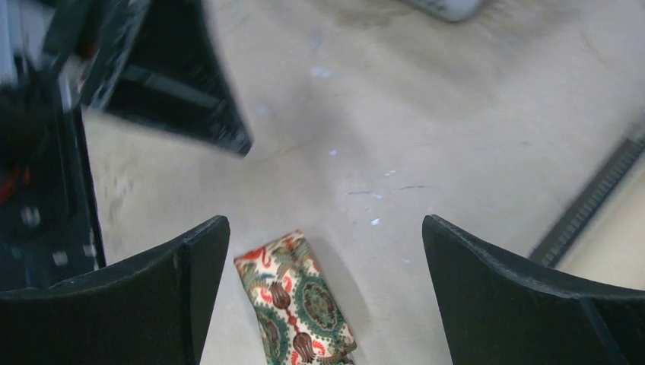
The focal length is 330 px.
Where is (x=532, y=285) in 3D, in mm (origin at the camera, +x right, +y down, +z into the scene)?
(44, 21, 71)

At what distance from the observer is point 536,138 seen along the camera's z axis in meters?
0.265

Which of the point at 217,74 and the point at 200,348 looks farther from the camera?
the point at 217,74

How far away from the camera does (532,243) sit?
0.790 feet

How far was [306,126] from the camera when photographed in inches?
11.89

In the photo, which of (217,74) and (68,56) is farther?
(217,74)

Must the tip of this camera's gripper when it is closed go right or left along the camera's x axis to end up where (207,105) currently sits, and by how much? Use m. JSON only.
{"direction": "left", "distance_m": 0.062}

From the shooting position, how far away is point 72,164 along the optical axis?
1.076ft

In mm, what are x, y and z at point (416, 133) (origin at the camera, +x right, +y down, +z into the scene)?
(75, -47, 283)

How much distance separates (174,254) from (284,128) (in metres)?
0.221

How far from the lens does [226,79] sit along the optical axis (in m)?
0.169

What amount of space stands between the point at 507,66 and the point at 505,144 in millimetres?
76

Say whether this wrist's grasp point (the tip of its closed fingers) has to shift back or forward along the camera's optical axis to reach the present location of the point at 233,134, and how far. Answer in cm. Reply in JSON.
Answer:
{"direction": "forward", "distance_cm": 3.8}

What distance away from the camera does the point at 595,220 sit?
230mm

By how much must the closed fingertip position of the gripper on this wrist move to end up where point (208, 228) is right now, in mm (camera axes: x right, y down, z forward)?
(-44, 0, -26)

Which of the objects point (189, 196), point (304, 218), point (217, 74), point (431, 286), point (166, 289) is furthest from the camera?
point (189, 196)

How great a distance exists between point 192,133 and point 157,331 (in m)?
0.113

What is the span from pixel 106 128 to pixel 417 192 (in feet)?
1.049

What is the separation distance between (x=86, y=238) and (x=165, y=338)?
0.273m

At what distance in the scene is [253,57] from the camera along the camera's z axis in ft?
1.108

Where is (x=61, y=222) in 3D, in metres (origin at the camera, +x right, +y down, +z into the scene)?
(-0.250, 0.032, 0.305)

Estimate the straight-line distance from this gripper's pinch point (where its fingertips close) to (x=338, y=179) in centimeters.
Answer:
13.4

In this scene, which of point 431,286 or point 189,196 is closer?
point 431,286

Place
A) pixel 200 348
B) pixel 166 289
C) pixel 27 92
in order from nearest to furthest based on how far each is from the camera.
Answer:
pixel 166 289
pixel 200 348
pixel 27 92

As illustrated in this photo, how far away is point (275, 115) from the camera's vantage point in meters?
0.311

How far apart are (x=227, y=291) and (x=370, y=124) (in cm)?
18.6

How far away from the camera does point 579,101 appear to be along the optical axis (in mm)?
268
